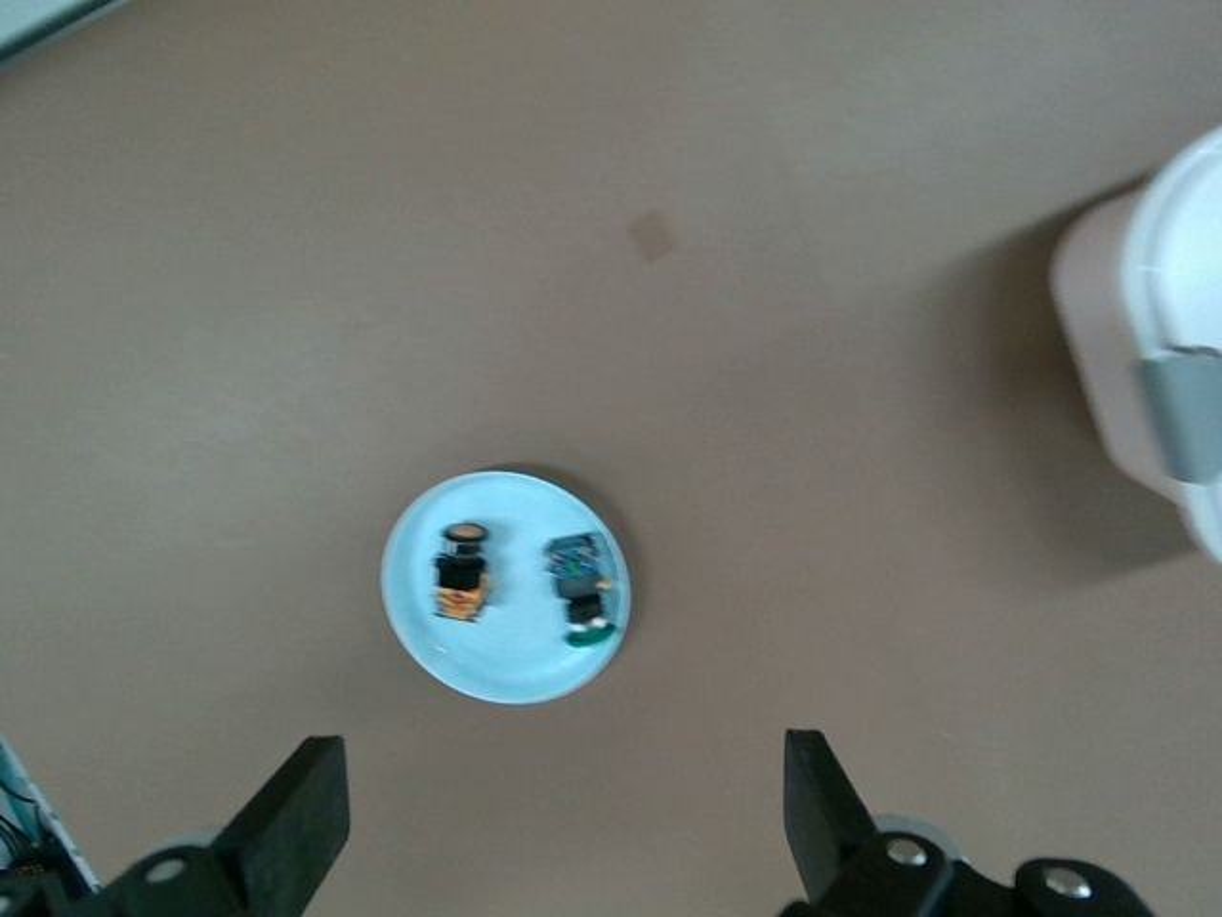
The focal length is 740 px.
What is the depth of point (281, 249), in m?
0.527
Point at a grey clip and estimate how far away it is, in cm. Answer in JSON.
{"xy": [1169, 365], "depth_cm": 34.7}
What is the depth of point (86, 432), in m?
0.576
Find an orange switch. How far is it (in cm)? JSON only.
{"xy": [459, 572], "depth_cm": 53.8}
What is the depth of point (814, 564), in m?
0.544
